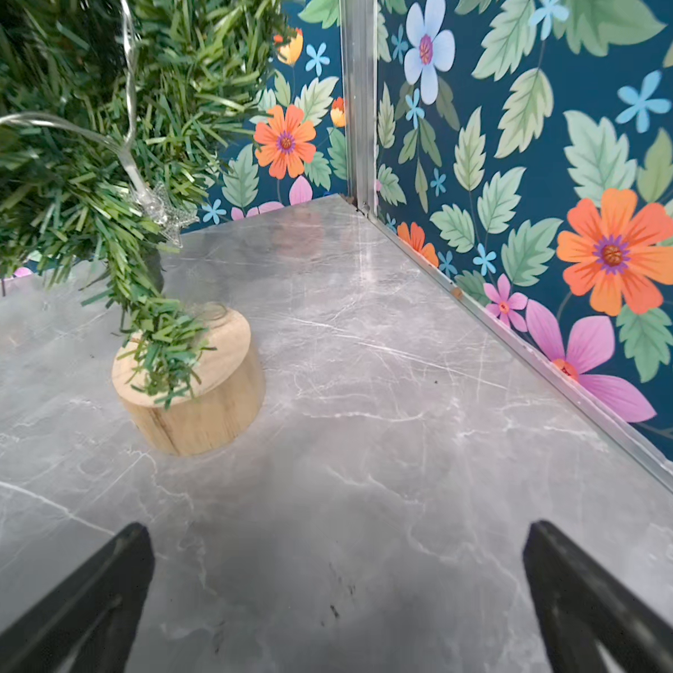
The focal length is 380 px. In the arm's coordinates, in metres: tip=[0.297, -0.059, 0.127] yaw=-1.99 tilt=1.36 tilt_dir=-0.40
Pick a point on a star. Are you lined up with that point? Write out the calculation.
Star: at (169, 220)
Spot straight below the gripper: (356, 669)
Offset right in the picture ≈ -0.065 m
Offset up in the picture ≈ 0.107 m
Picture right, in the arm's axes = (cos(yaw), sin(yaw)) = (cos(-1.99), sin(-1.99)) = (-0.407, -0.913)
Picture up, in the arm's axes = (-sin(yaw), cos(yaw)) = (0.913, -0.407)
Move = offset right * picture right + offset up * picture up = -0.065 * (-0.407, -0.913) + 0.107 * (0.913, -0.407) = (0.124, 0.016) m
New position = tip + move = (0.297, -0.059) + (0.124, 0.016) = (0.421, -0.043) m
Length of the move = sqrt(0.124^2 + 0.016^2) = 0.125 m
Lined up (within 0.02 m)? 0.125 >= 0.02, so no
